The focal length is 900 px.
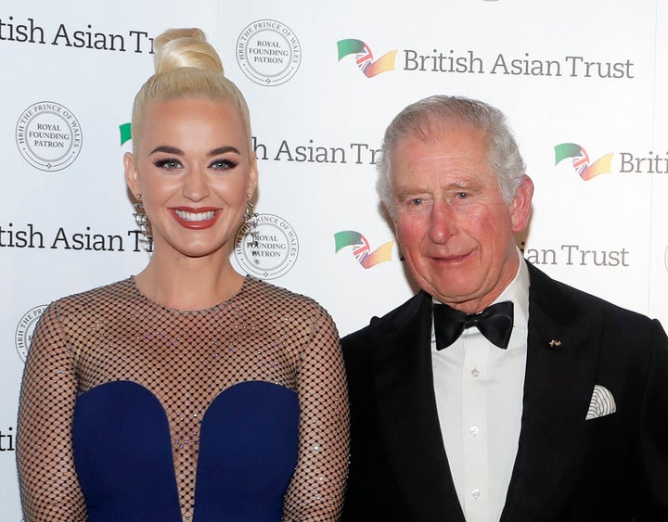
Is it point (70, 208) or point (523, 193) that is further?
point (70, 208)

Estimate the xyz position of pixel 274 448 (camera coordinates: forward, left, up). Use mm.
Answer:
(2332, 155, -484)

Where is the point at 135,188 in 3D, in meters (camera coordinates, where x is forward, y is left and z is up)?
(2.52, 0.55, 0.20)

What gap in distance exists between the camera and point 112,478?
7.43 ft

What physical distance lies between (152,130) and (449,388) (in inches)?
42.6

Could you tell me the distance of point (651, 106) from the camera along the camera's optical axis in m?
3.39

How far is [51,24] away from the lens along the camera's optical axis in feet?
10.5

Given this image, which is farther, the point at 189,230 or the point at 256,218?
the point at 256,218

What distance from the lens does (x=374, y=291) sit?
132 inches

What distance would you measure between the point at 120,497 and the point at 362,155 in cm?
159

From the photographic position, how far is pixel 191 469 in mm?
2305

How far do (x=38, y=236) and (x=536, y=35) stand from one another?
1.96 m

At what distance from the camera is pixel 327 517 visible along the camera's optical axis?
233 centimetres

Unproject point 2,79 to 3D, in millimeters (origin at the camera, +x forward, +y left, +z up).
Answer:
(3170, 1164, 638)

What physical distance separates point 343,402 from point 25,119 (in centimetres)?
160

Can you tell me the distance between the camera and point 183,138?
95.3 inches

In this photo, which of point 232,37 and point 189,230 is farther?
point 232,37

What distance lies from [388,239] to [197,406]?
1.24m

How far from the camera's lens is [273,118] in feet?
10.8

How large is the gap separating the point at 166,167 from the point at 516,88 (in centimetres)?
151

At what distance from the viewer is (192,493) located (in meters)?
2.29
